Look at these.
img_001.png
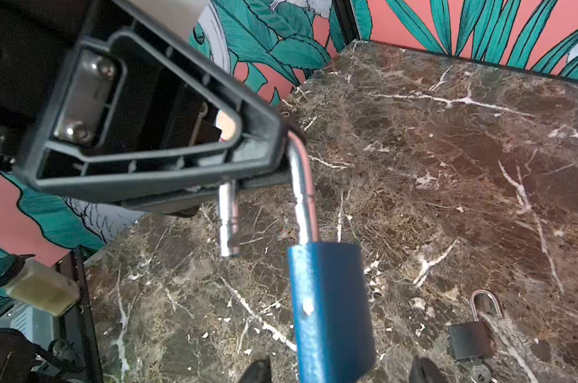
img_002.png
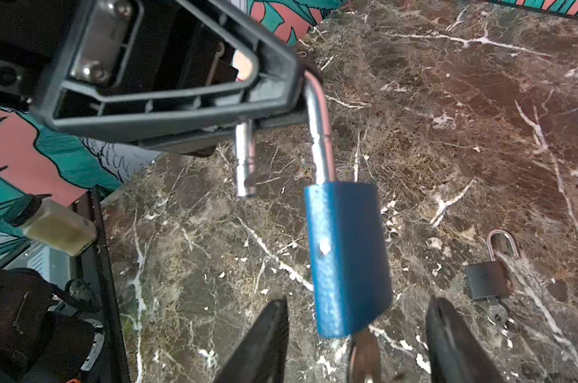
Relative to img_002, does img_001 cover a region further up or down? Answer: up
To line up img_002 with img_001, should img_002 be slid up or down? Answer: down
